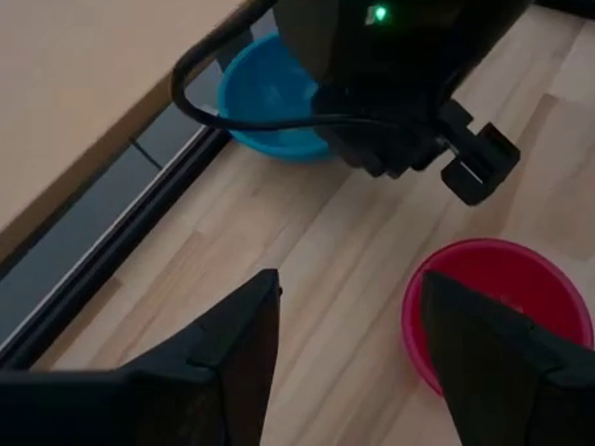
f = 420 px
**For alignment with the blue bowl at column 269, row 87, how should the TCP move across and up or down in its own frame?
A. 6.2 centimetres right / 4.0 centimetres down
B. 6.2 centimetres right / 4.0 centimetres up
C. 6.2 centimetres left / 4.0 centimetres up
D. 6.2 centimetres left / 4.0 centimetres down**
C

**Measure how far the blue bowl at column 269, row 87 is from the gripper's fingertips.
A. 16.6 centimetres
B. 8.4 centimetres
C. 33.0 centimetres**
C

